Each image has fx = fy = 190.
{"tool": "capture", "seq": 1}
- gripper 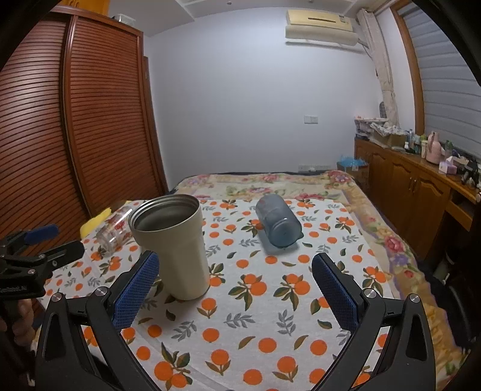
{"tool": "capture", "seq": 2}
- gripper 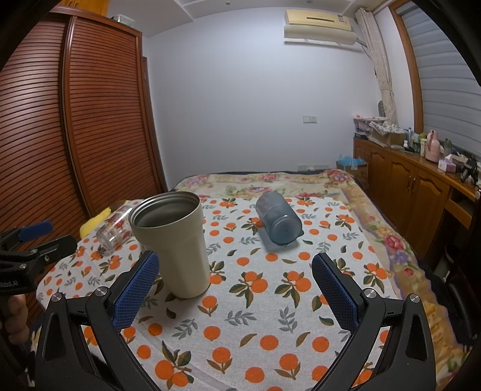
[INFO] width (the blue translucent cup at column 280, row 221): 6 cm.
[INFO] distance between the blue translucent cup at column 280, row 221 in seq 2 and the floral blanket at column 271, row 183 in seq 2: 105 cm.
